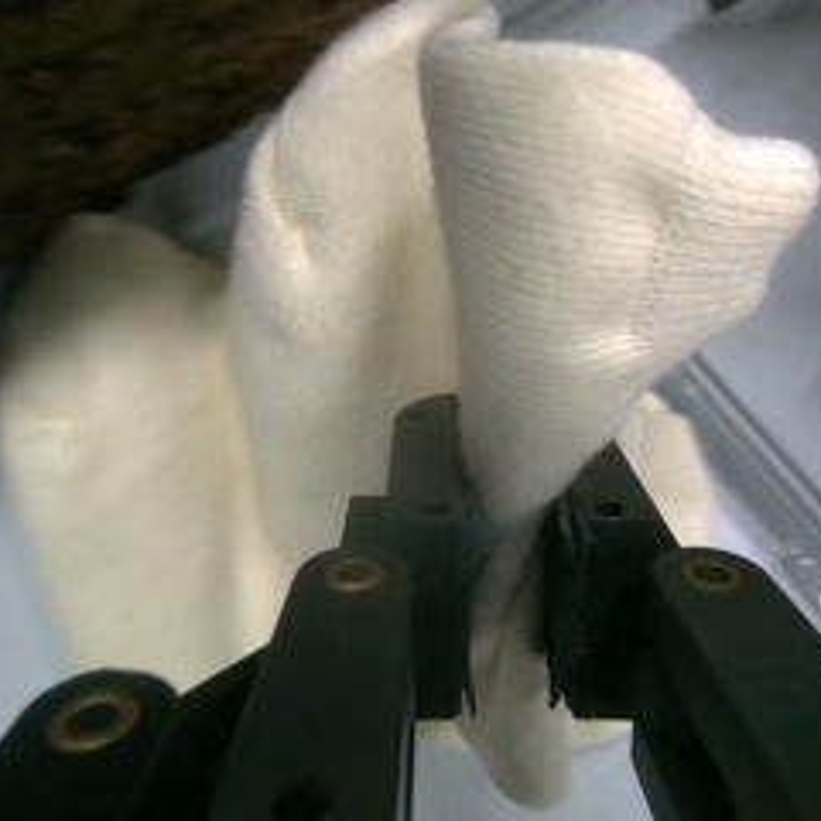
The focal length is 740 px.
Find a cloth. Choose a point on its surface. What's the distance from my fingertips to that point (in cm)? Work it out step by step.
Where the fingertips would meet: at (485, 460), depth ≈ 11.4 cm
Cloth: at (514, 227), depth ≈ 6.8 cm
Forward = object depth - fingertip depth = 6.8 - 11.4 = -4.6 cm
Right of the fingertips ≈ -0.1 cm
Down from the fingertips ≈ -2.4 cm
Total distance = sqrt(forward^2 + right^2 + down^2) = sqrt((-4.6)^2 + (-0.1)^2 + (-2.4)^2) = 5.2 cm
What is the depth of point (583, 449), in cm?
7.9
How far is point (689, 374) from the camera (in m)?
0.152
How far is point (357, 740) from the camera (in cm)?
5.0
